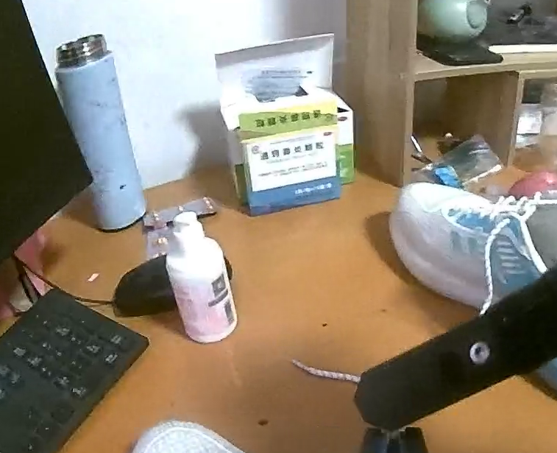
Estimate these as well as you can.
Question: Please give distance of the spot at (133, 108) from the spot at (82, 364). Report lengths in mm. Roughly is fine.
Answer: 350 millimeters

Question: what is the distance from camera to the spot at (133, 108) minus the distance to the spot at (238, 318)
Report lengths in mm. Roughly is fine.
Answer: 190 millimeters

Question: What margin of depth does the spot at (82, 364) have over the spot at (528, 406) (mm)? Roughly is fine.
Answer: 68 millimeters

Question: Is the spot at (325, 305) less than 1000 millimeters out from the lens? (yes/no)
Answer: yes

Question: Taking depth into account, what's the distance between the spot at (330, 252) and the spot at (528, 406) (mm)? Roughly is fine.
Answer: 244 millimeters

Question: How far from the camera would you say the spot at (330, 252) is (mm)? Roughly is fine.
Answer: 529 millimeters

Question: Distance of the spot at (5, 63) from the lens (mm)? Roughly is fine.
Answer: 386 millimeters

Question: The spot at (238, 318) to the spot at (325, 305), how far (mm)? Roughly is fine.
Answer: 76 millimeters

